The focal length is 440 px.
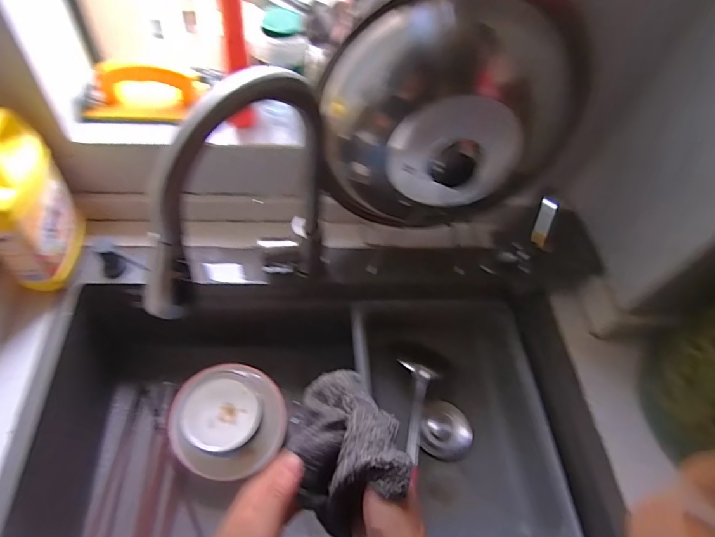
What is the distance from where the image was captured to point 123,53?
2.706 feet

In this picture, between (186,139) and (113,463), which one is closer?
(186,139)

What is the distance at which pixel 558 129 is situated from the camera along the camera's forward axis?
1.900 ft

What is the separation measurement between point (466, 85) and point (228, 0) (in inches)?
12.19

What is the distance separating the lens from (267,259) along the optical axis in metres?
0.626

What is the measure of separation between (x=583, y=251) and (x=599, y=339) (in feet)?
0.424

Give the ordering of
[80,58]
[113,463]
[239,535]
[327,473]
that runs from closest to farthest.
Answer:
[239,535], [327,473], [80,58], [113,463]

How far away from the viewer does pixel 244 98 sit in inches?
14.64

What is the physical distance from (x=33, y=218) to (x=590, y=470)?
763 mm

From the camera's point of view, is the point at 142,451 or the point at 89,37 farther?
the point at 142,451

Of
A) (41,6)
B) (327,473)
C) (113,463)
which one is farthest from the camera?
(113,463)

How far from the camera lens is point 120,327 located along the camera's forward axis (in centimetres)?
67.5

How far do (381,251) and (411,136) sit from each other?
0.662ft

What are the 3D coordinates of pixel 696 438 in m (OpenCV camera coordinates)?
(0.381, 0.193, 0.550)

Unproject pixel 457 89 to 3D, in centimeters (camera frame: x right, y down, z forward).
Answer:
(12.5, -23.1, 59.3)

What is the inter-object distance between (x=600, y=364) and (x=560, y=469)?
0.162 meters

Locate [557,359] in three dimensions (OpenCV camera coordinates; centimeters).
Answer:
(28.4, 13.2, 67.9)

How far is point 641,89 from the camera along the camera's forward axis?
599mm

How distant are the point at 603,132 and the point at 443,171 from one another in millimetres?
282

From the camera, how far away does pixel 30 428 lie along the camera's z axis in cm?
50.0

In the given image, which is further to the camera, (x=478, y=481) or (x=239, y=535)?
(x=478, y=481)

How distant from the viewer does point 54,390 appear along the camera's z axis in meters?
0.541

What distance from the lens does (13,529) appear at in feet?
1.534
